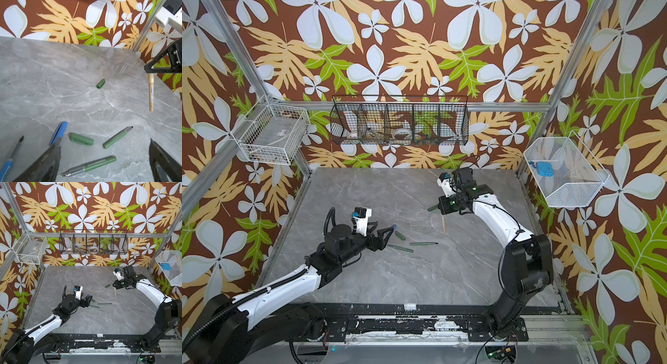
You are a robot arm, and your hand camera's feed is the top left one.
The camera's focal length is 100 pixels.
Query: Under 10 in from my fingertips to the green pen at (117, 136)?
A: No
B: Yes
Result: B
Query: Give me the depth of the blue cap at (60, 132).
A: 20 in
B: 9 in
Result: B
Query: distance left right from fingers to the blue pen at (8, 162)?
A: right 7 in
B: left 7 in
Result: B
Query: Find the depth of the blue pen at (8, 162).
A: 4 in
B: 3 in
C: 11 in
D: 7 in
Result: D
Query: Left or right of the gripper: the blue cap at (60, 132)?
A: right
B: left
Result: B
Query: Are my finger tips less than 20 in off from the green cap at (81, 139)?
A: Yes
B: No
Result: A
